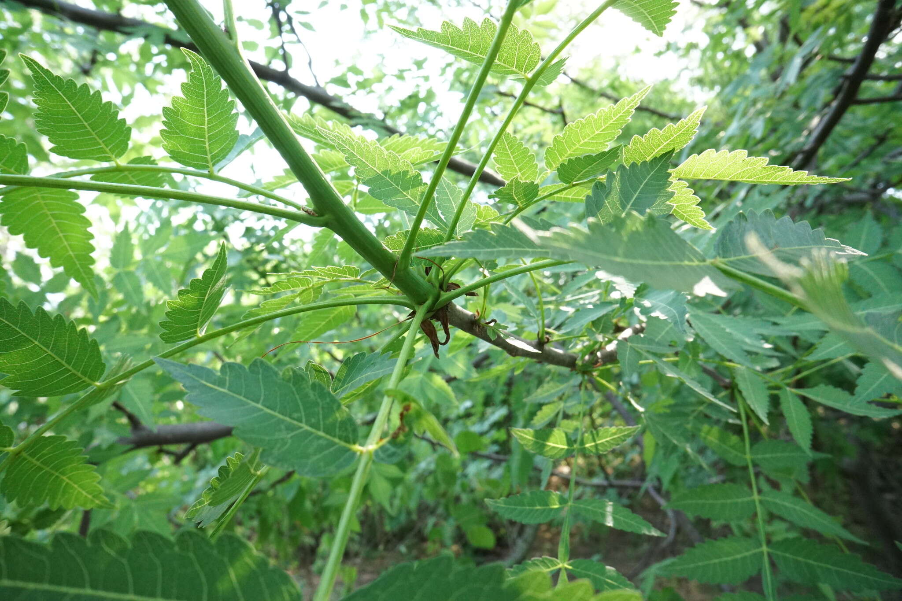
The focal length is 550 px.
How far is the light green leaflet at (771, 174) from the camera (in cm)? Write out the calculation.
Endpoints: (678, 165), (849, 179)
True size ~ 7.9 cm
Apparent size = sqrt((849 - 678)**2 + (179 - 165)**2) = 172 px
Distance from the camera = focal length * true size / apparent size = 550 * 7.9 / 172 = 25.3 cm
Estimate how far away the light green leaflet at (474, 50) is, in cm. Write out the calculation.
Endpoints: (392, 26), (521, 77)
True size ~ 6.5 cm
Apparent size = sqrt((521 - 392)**2 + (77 - 26)**2) = 139 px
Distance from the camera = focal length * true size / apparent size = 550 * 6.5 / 139 = 25.7 cm
